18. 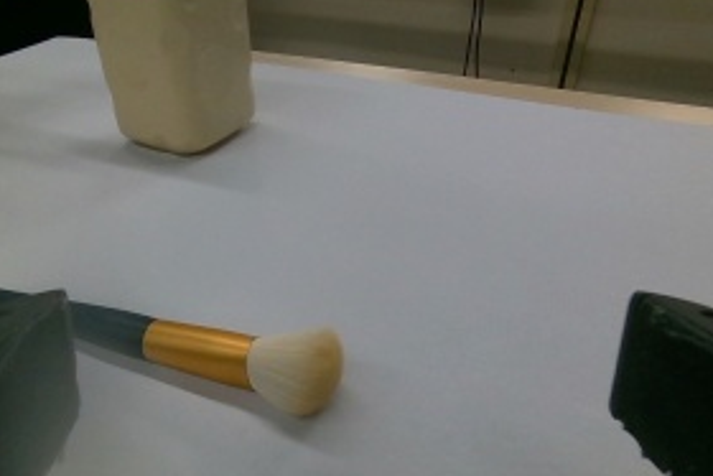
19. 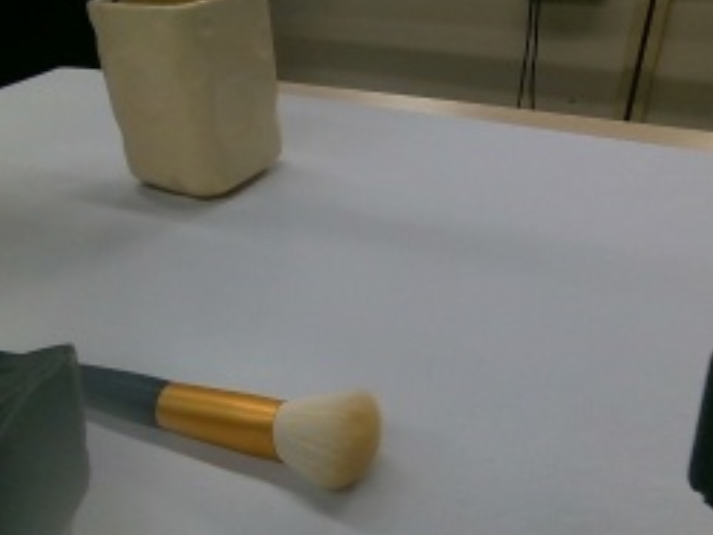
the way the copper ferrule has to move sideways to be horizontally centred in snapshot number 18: right.
